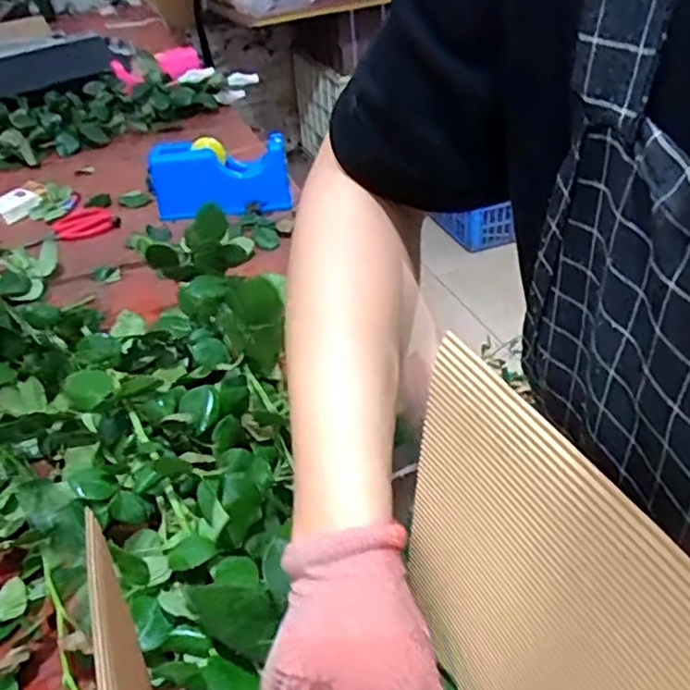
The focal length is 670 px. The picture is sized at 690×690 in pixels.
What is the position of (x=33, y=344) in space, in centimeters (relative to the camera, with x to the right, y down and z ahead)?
(-31.3, 0.0, 67.1)

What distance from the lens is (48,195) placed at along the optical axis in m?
1.142

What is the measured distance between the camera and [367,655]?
0.289 m

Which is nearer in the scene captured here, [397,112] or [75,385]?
[397,112]

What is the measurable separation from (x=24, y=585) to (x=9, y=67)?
202.5 cm

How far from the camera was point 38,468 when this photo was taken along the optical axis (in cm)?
62.0

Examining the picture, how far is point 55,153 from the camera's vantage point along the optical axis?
1.415 meters

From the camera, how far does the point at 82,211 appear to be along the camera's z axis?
3.568 feet

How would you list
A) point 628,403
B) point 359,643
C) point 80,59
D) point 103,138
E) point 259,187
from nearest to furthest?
point 628,403 → point 359,643 → point 259,187 → point 103,138 → point 80,59

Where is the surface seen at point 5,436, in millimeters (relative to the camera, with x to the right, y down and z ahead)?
(-307, 82, 603)

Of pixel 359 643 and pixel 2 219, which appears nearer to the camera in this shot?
pixel 359 643

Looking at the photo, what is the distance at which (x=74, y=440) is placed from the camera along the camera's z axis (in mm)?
627

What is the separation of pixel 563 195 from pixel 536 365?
0.084 meters

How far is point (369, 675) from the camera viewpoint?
0.934 feet

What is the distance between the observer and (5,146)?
1444 mm

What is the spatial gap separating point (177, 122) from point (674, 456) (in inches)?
61.11

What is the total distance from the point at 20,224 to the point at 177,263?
0.522 m

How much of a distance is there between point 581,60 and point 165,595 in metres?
0.364

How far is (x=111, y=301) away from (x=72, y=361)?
25.8 cm

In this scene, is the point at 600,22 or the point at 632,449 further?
the point at 632,449

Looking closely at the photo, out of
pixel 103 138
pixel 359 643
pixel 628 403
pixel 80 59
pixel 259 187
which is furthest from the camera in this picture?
pixel 80 59

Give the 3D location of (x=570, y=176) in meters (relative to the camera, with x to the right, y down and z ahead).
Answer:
(0.075, -0.056, 0.222)

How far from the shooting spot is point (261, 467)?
1.586ft
